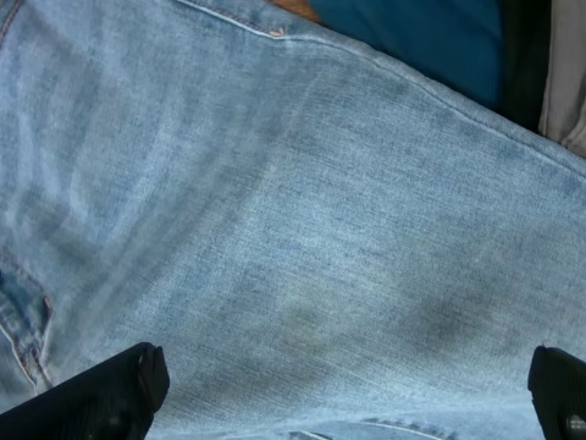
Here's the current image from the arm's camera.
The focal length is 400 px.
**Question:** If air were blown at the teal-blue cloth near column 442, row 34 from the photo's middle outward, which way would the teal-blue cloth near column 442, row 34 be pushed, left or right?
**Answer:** Right

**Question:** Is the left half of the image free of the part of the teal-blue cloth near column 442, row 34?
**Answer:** Yes

